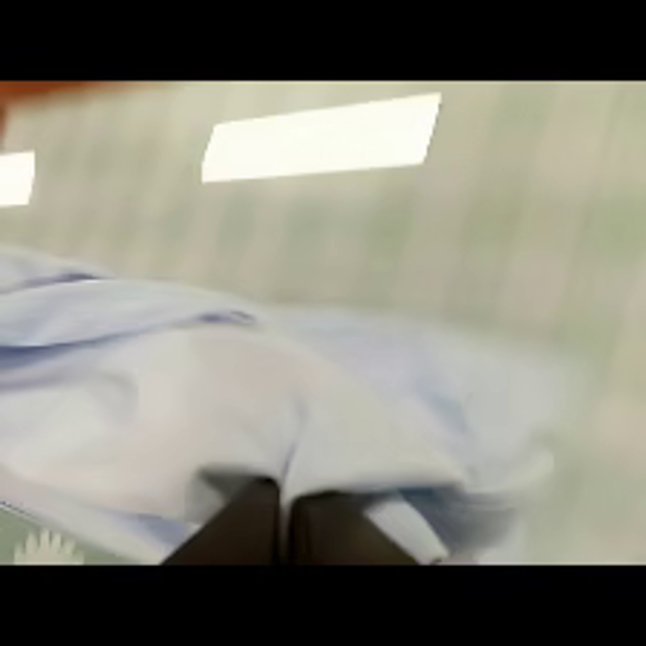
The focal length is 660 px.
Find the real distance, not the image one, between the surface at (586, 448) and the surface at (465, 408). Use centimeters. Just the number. 7.2
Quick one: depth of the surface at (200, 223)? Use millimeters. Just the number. 589
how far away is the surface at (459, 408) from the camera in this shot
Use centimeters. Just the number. 41.3
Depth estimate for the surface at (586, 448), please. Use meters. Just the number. 0.368
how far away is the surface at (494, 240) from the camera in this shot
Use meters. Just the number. 0.426
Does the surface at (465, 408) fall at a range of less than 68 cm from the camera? yep
